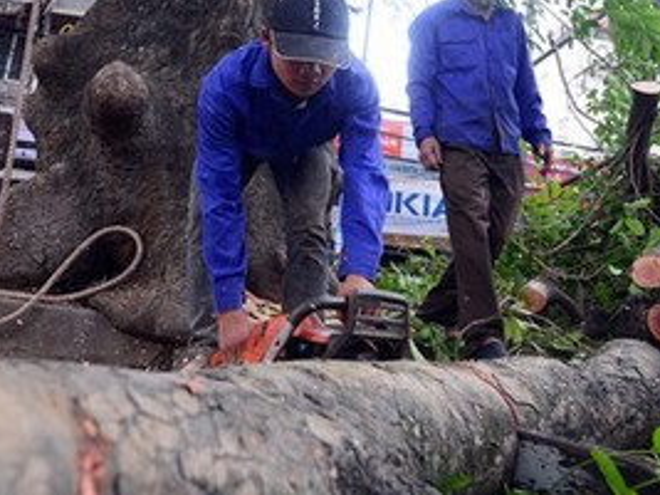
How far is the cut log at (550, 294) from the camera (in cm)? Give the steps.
Edges: (521, 293), (582, 310)
Physical span ≈ 31.9 cm
Apparent span = sqrt((582 - 521)^2 + (310 - 293)^2) = 63 px
Focal length ≈ 760 px
Distance from the camera = focal length * physical span / apparent span = 760 * 31.9 / 63 = 384.8 cm
